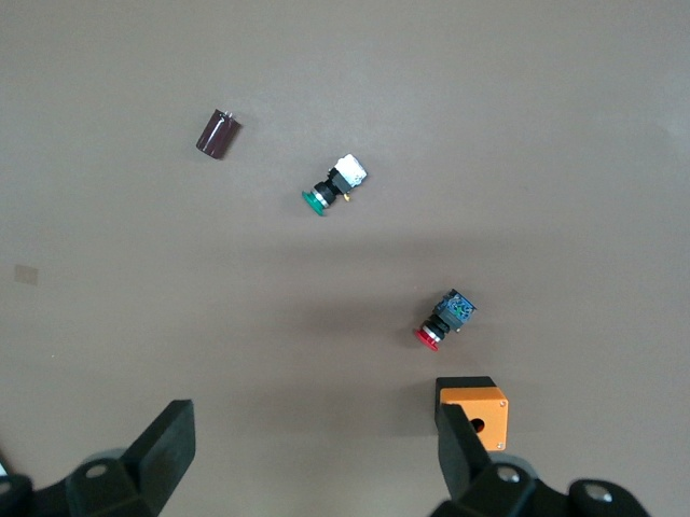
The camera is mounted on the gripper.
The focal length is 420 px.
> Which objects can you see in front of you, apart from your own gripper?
A dark cylinder, two push-button switches and an orange and black box
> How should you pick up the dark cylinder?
Close your jaws gently across its curved sides so that it doesn't roll away.
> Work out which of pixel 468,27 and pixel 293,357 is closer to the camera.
Pixel 468,27.
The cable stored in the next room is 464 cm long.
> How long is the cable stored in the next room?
464 cm
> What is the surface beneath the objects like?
It is a plain, smooth, greyish-beige surface.
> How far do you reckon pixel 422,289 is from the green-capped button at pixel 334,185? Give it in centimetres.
Around 17.7 centimetres.
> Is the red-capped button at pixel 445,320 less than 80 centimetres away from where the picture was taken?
Yes.
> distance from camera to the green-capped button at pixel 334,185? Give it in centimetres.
Around 49.8 centimetres.
